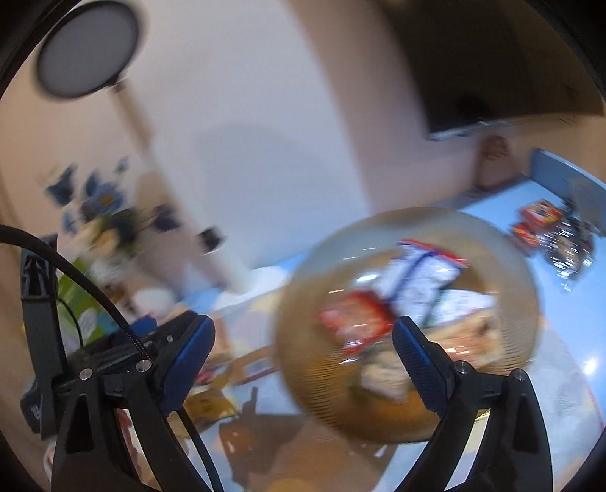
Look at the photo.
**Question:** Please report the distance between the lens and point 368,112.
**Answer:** 31.2 centimetres

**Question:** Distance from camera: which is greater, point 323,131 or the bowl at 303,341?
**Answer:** Point 323,131

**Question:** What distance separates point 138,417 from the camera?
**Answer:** 4.3 centimetres

